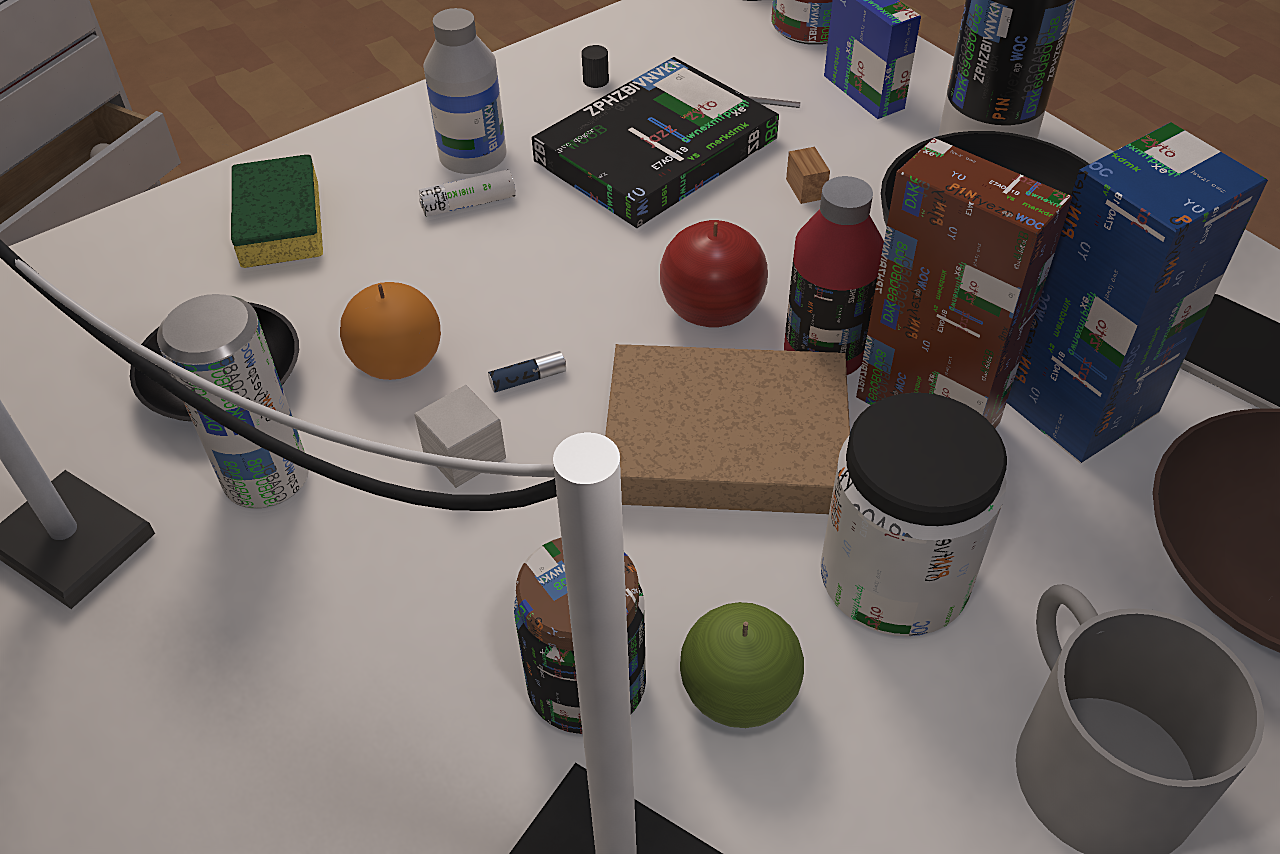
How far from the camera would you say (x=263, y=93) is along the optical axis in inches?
89.60

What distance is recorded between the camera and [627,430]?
73.3 cm

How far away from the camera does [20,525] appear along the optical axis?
708 mm

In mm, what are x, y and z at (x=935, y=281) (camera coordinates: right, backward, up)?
(166, -678, 82)

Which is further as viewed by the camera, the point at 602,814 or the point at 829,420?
the point at 829,420

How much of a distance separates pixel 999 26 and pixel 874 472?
0.42 m

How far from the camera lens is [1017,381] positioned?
760mm

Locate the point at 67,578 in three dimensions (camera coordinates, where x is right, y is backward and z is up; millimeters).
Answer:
(-324, -683, -86)

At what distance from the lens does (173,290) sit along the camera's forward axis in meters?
0.86

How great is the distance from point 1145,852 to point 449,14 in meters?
0.70

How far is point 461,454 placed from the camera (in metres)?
0.72

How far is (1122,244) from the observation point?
0.64 metres

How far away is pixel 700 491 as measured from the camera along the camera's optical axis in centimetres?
71.4

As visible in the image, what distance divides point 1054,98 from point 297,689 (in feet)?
6.52

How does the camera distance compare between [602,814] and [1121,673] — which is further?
[1121,673]

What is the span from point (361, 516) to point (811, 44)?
0.60 m
